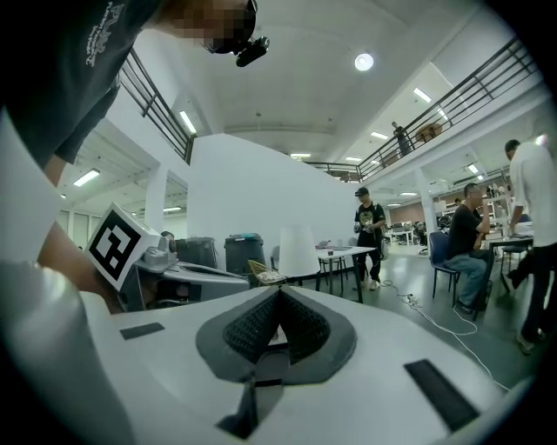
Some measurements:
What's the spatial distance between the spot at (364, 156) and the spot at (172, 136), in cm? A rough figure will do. 927 cm or so.
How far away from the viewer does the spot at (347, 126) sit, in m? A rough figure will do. Its depth is about 4.69 m.
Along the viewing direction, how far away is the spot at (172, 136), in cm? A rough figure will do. The camera is 210 cm from the spot at (172, 136).
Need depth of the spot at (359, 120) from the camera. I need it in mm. 4023 mm from the camera.
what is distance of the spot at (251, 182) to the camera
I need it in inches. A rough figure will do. I'd estimate 107 in.
